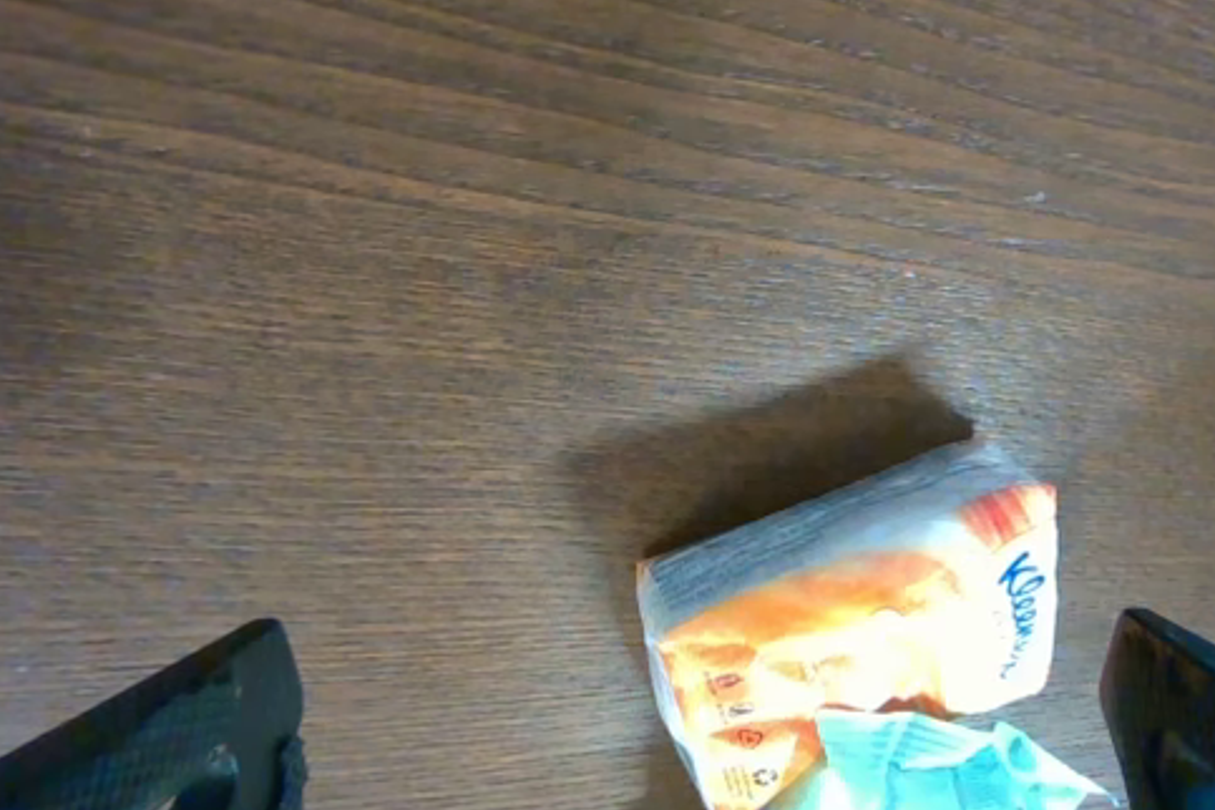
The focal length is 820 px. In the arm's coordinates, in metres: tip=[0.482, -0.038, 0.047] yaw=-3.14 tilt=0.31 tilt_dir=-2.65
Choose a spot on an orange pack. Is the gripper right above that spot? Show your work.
Orange pack: at (869, 610)
Spot straight below the gripper: (614, 467)
Offset right in the image ~ 0.039 m
Offset up in the image ~ -0.019 m
Image right, in the arm's axes = (cos(yaw), sin(yaw)) = (cos(-3.14), sin(-3.14)) = (-1.000, -0.002)
Image up, in the arm's axes = (-sin(yaw), cos(yaw)) = (0.002, -1.000)
Move = offset right * image right + offset up * image up = 0.039 * (-1.000, -0.002) + (-0.019) * (0.002, -1.000) = (-0.039, 0.019) m
Target = tip + move = (0.482, -0.038) + (-0.039, 0.019) = (0.443, -0.019) m
Length of the move = sqrt((-0.039)**2 + 0.019**2) = 0.043 m
Lined up (within 0.02 m)? 0.043 >= 0.02, so no
